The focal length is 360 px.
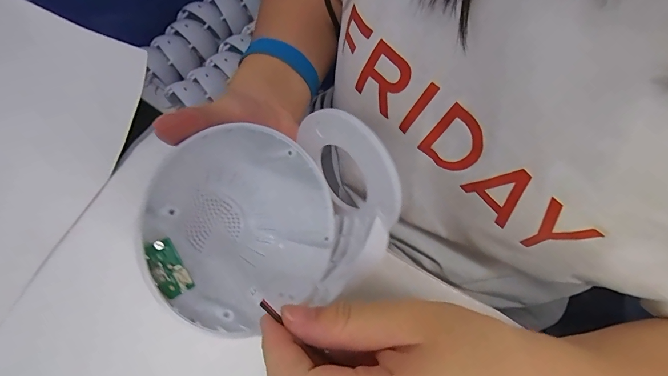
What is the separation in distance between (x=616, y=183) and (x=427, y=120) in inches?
4.24

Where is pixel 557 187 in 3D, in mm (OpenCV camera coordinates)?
(125, 0, 200)

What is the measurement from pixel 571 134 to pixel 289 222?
170 millimetres

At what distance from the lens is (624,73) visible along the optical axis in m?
0.162

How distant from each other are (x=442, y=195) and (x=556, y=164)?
80 millimetres

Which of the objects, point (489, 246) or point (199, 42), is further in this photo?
point (199, 42)

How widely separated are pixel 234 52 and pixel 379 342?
0.711 metres

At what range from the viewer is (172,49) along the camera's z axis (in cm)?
72.8

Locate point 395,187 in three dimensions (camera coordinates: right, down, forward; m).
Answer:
(0.034, 0.000, 0.198)

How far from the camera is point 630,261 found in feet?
0.681

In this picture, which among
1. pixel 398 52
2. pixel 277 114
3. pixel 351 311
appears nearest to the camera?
pixel 351 311

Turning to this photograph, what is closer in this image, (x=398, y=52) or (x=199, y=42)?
(x=398, y=52)

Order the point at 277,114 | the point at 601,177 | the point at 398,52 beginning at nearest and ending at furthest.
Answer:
the point at 601,177, the point at 398,52, the point at 277,114

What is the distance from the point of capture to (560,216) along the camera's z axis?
0.681 ft

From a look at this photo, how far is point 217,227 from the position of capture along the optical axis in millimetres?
234

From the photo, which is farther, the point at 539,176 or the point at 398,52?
the point at 398,52

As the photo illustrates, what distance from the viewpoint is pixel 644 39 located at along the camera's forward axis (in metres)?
0.153

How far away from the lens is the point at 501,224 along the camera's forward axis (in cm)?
23.7

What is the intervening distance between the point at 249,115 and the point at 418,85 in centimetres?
10.9

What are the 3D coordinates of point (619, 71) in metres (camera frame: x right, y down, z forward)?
(0.130, -0.053, 0.163)

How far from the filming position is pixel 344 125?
0.659 feet

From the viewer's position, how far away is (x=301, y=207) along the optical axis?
0.784ft

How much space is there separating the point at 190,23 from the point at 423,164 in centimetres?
67.6
